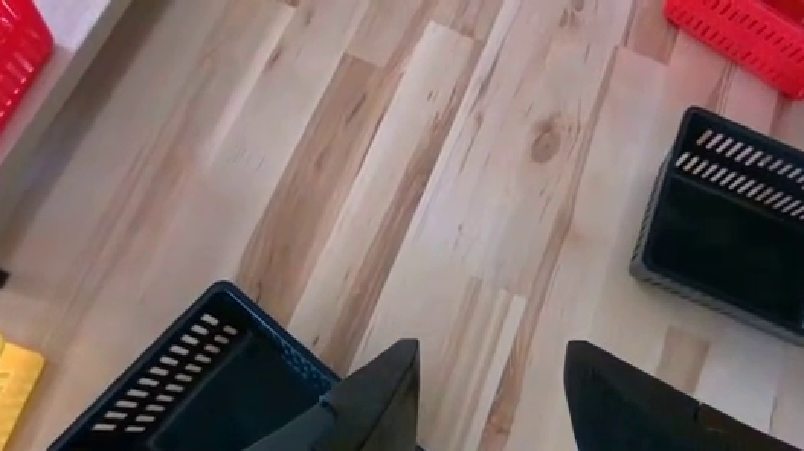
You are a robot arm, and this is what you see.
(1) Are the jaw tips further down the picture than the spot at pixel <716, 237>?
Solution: Yes.
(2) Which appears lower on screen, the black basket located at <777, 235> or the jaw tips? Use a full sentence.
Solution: The jaw tips are lower in the image.
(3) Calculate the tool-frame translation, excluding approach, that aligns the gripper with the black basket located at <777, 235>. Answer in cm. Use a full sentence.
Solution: The alignment correction needed for the black basket located at <777, 235> in the gripper's frame is 21.9 cm to the right and 3.5 cm down.
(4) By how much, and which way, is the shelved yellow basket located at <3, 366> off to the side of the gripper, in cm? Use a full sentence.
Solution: To be in line with the shelved yellow basket located at <3, 366>, the fingertips should slide 22.9 cm to the left.
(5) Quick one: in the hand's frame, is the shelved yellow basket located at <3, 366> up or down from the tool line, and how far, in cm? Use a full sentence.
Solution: The gripper's vertical error to the shelved yellow basket located at <3, 366>, expressed in its own frame, is 6.5 cm down.
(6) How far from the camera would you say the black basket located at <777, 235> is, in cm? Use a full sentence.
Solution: In camera coordinates, the black basket located at <777, 235> has a depth of 35.3 cm.
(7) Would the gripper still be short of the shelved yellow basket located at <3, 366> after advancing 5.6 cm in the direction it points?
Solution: yes
